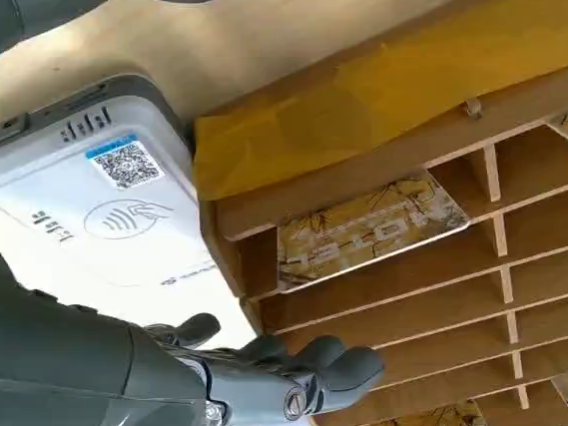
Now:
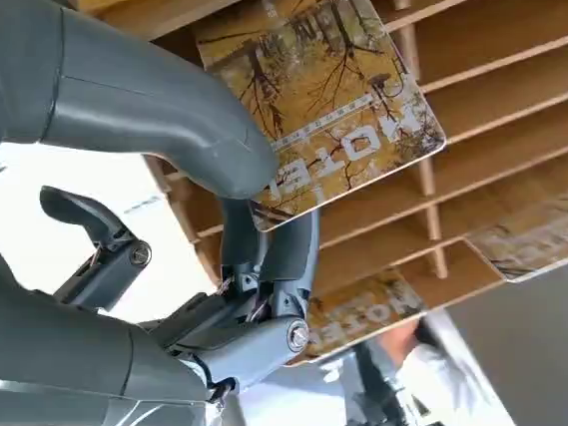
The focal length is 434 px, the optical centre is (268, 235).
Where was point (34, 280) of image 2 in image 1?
hidden
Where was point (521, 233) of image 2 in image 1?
out of view
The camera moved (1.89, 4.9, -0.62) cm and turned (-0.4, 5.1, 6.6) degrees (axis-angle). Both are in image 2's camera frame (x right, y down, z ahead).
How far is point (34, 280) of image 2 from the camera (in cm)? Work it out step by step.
Same point in image 1: hidden, so can't triangulate
Estimated depth ≈ 30.8 cm
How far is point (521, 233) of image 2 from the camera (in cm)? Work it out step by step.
Same point in image 1: out of view, so can't triangulate
Estimated depth ≈ 20.6 cm
